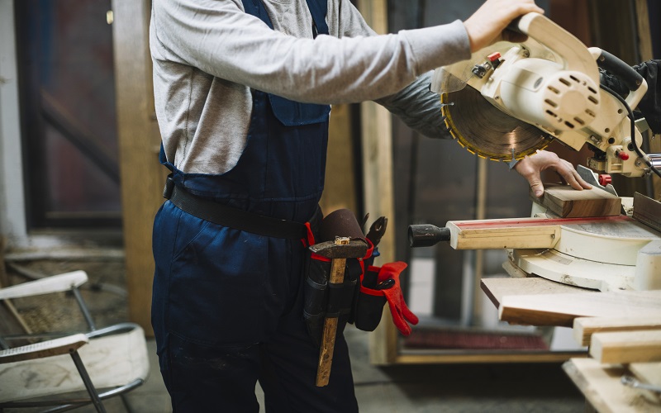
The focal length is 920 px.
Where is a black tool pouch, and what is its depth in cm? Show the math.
Pixel: (326, 291)
Endpoints: (318, 345), (336, 211)
Size in pixels = sqrt((336 - 318)^2 + (345 - 211)^2) = 135 px
True size ≈ 27.6 cm
Distance from the camera = focal length * true size / size in pixels = 920 * 27.6 / 135 = 188.1 cm
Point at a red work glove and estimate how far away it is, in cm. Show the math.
Pixel: (397, 297)
Endpoints: (388, 263), (406, 334)
Size in pixels = sqrt((406 - 388)^2 + (334 - 263)^2) = 73 px
True size ≈ 15.6 cm
Distance from the camera = focal length * true size / size in pixels = 920 * 15.6 / 73 = 196.6 cm
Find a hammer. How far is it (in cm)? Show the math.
Pixel: (337, 279)
Endpoints: (319, 386), (342, 238)
Size in pixels = sqrt((342 - 319)^2 + (386 - 238)^2) = 150 px
True size ≈ 30.5 cm
Distance from the camera = focal length * true size / size in pixels = 920 * 30.5 / 150 = 187.1 cm
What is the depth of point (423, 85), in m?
2.016
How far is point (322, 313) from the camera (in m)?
1.894
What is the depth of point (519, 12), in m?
1.631
